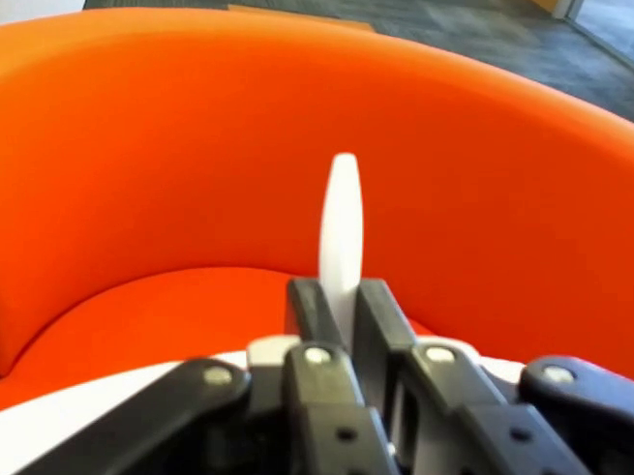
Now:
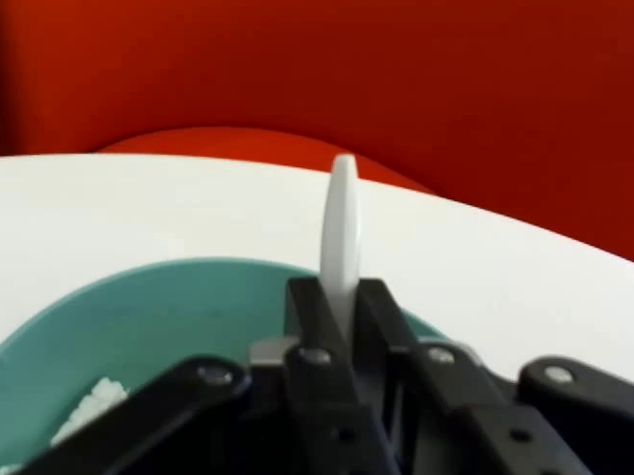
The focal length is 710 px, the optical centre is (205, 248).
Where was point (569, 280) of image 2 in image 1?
hidden
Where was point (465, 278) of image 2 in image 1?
hidden
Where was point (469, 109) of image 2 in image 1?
[382, 223]
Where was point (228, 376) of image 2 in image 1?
on the gripper
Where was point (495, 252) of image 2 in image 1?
hidden
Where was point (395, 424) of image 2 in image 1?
on the gripper
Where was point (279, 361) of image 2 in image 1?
on the gripper
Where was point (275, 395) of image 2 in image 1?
on the gripper
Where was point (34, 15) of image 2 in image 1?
out of view
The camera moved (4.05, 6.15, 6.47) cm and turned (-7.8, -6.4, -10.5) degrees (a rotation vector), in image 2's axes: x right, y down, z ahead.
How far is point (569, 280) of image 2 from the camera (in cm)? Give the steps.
Same point in image 1: hidden, so can't triangulate
Depth by eye: about 39.4 cm
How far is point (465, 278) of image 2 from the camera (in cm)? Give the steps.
Same point in image 1: hidden, so can't triangulate
Depth by eye: about 37.5 cm
